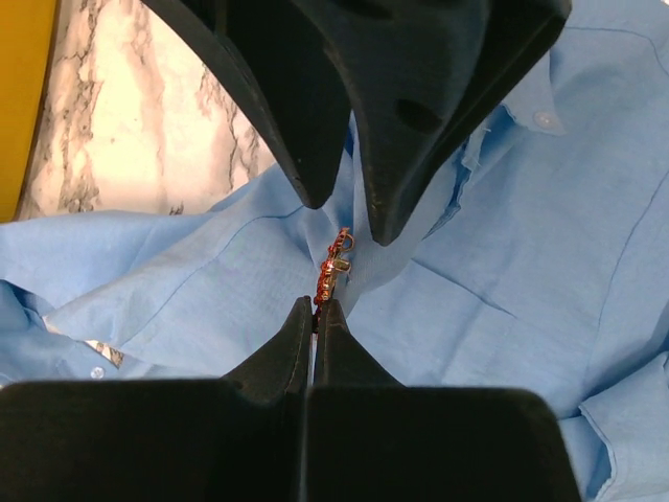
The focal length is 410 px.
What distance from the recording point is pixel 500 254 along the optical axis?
26.6cm

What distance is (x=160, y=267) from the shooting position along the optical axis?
8.67 inches

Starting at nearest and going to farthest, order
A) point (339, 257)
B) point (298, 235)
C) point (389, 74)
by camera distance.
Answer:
1. point (389, 74)
2. point (339, 257)
3. point (298, 235)

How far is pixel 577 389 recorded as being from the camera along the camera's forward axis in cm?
26.4

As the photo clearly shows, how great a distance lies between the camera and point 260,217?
0.209 m

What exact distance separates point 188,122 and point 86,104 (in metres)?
0.097

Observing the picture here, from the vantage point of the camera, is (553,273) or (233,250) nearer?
(233,250)

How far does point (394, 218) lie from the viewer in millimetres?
116

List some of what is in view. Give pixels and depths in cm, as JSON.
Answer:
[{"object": "brooch", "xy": [329, 270], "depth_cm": 13.7}]

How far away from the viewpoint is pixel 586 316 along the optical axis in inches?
10.20

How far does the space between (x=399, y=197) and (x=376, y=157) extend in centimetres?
1.6

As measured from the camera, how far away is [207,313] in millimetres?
208

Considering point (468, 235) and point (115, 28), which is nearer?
point (468, 235)

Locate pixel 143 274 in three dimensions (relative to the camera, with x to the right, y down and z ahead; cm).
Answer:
(-10.6, 1.0, 22.2)

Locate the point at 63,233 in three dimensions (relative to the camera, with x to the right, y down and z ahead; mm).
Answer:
(-191, -16, 283)

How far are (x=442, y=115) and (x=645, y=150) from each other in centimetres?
25.0

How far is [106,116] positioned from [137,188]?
0.064m

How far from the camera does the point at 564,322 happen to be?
0.261 meters
